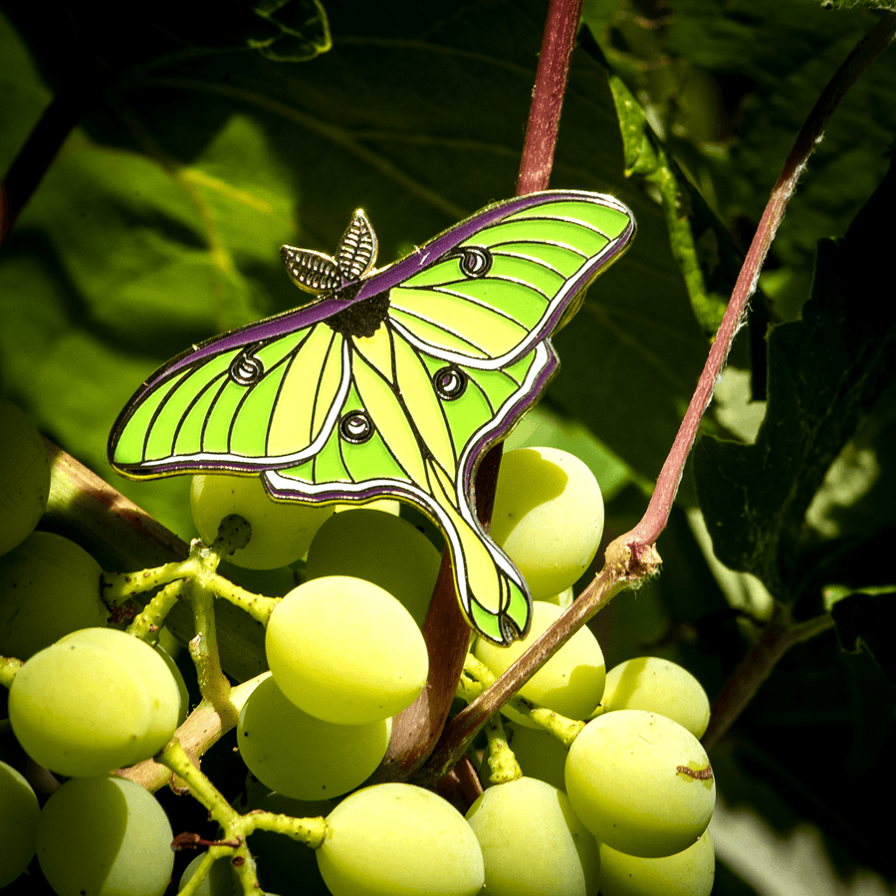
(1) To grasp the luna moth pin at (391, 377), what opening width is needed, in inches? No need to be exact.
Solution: 2 inches
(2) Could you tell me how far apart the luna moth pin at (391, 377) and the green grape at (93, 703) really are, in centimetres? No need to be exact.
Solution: 4 centimetres
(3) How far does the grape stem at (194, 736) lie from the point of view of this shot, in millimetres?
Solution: 128 millimetres
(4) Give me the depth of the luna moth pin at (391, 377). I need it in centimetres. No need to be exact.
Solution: 13 centimetres
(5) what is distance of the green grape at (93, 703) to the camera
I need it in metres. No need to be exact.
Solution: 0.11 metres
